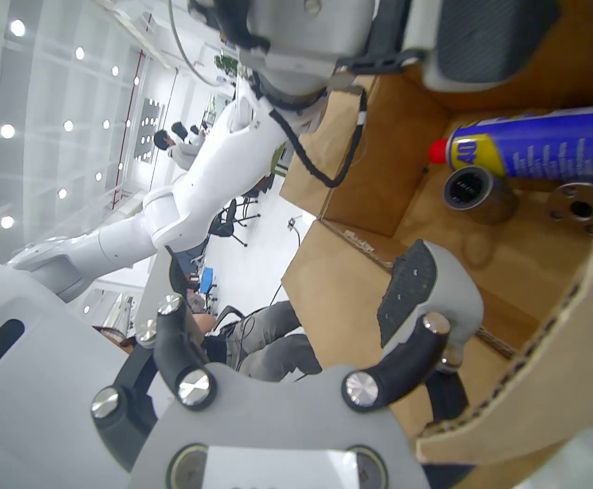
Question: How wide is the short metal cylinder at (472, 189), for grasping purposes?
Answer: ~4.6 cm

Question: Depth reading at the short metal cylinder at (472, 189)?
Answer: ~23.7 cm

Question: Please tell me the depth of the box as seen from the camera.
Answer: ~27.7 cm

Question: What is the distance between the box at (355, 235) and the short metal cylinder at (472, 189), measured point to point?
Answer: ~14.1 cm

